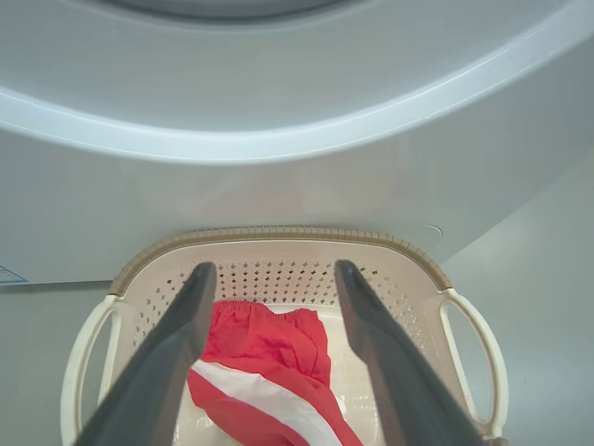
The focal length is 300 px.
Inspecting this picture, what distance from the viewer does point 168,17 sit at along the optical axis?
0.120 m

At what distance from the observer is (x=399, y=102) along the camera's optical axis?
0.531ft

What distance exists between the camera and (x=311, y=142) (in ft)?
0.559

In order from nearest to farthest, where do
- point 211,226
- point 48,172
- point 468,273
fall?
point 48,172
point 211,226
point 468,273

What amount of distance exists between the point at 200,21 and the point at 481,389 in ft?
1.595

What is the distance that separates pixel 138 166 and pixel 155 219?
0.053 m

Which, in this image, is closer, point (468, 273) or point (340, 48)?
point (340, 48)

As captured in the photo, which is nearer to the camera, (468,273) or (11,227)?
(11,227)

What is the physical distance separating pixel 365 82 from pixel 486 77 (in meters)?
0.057

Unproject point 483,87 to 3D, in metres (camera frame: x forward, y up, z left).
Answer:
(0.154, 0.066, -0.090)

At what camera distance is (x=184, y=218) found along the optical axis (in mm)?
213

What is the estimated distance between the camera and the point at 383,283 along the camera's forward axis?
252 millimetres

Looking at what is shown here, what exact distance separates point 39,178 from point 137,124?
0.248 ft

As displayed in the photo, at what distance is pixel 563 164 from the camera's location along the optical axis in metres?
0.225

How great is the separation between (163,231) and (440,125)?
193mm

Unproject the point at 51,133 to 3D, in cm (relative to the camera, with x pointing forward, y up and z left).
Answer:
(14.2, 4.6, 12.4)

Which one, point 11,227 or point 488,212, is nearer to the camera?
point 11,227

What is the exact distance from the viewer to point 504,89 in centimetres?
15.4

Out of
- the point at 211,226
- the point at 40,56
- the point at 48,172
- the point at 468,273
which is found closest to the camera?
the point at 40,56

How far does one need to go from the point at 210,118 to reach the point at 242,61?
3.3 cm

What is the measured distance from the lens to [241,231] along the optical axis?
0.231 metres

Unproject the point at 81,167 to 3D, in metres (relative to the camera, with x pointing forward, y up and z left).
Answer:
(0.163, 0.032, 0.123)

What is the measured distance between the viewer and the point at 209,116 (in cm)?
15.5
